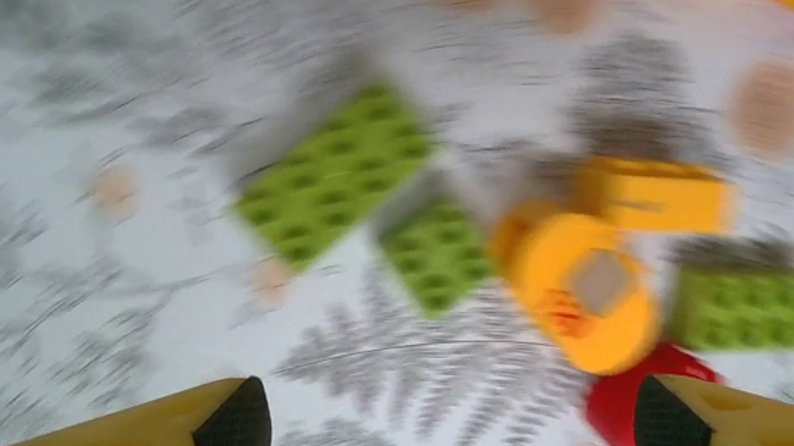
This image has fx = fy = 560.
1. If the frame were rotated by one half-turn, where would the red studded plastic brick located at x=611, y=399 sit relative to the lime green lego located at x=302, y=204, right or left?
left
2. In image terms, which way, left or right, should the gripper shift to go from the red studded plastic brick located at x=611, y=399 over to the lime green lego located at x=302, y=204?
left
